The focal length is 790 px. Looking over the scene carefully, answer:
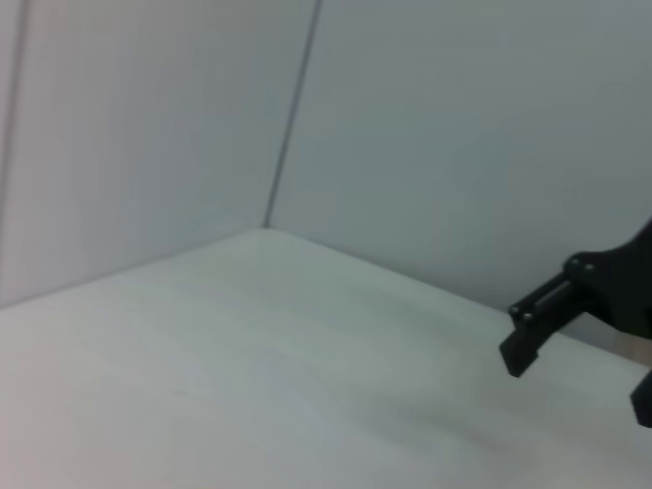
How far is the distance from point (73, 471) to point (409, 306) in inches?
16.41

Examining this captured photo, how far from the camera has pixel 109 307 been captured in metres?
0.576

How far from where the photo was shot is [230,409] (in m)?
0.481

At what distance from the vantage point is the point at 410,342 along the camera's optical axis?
657 mm

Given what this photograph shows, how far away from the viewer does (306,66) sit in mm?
830

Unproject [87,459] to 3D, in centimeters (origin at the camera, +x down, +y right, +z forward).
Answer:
(10.8, -11.9, 39.8)

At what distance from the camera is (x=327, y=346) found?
1.995 ft

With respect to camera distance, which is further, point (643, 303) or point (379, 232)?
point (379, 232)

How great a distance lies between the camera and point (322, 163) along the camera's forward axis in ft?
2.797

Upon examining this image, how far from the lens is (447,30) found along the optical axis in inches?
31.12

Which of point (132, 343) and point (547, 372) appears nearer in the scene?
point (132, 343)

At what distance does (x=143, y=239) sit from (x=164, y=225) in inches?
1.11

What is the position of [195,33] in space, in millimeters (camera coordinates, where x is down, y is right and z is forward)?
(-164, -100, 622)

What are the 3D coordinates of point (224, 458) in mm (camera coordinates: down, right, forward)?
(116, -55, 428)

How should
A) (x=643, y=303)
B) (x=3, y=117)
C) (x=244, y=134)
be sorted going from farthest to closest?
1. (x=244, y=134)
2. (x=3, y=117)
3. (x=643, y=303)

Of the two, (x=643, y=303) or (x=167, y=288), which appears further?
(x=167, y=288)

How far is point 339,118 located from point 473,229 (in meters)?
0.182

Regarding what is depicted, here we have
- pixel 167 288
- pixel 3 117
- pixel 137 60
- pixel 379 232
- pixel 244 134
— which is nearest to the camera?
pixel 3 117

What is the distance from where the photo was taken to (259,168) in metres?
0.804

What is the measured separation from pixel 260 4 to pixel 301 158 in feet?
0.650

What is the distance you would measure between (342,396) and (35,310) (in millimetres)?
216

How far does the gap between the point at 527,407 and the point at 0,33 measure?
43.3 cm

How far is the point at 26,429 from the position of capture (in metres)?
0.410
